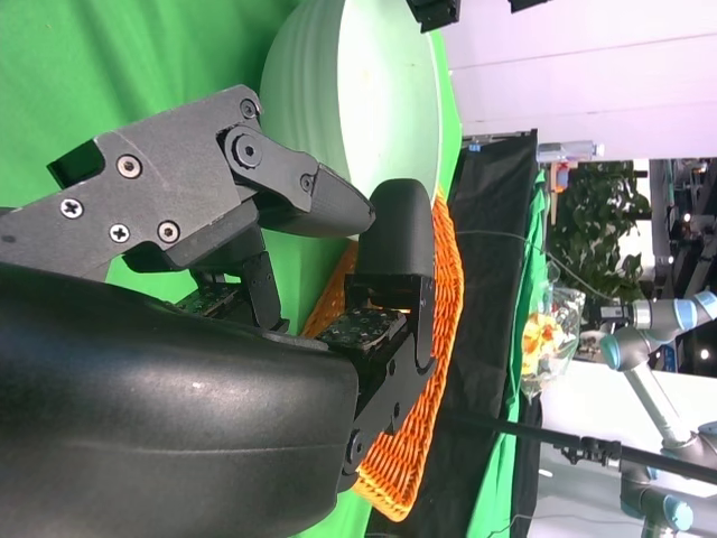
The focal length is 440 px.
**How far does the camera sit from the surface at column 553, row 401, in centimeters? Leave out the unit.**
185

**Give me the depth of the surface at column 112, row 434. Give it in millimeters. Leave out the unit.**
63

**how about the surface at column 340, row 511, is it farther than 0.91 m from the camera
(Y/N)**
N

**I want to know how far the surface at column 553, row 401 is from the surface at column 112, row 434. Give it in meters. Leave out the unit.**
2.05

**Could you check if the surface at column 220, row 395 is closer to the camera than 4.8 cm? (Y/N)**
N

